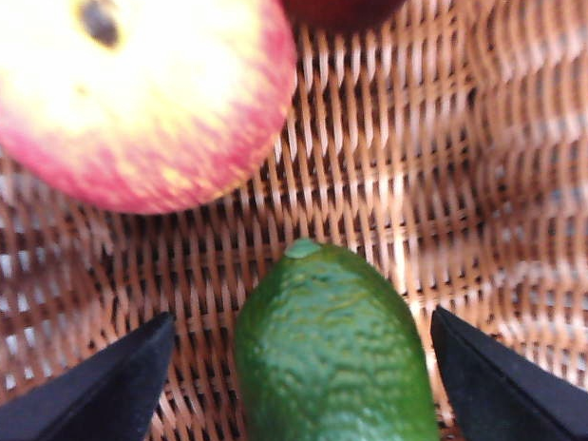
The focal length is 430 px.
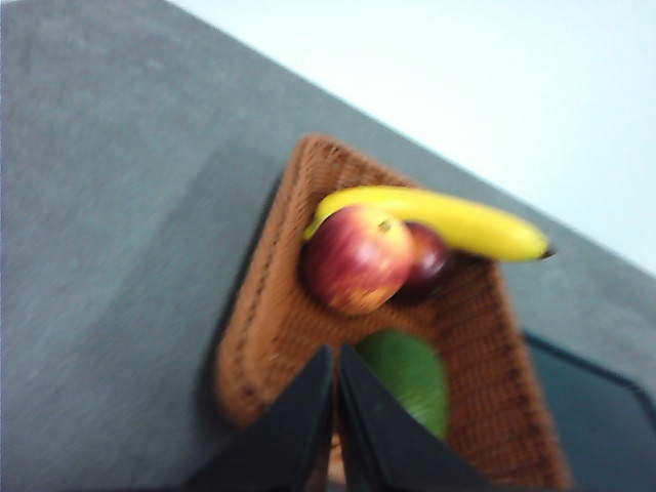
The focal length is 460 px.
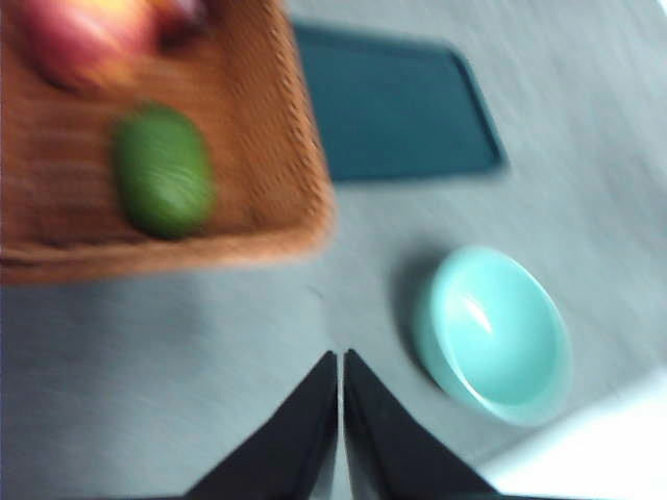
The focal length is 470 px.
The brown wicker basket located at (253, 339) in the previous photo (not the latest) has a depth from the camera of 20.8 cm.
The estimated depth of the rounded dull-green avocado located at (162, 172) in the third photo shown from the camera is 25.5 cm.
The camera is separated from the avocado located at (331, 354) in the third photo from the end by 9.9 cm.
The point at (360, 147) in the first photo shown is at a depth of 14.7 cm.
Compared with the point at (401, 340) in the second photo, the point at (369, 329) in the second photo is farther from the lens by 7.2 cm.
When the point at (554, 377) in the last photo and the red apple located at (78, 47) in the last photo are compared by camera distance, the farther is the point at (554, 377) in the last photo.
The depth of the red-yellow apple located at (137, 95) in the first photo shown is 8.0 cm.
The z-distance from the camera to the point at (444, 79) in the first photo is 14.4 cm.
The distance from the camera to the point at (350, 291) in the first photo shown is 10.5 cm.
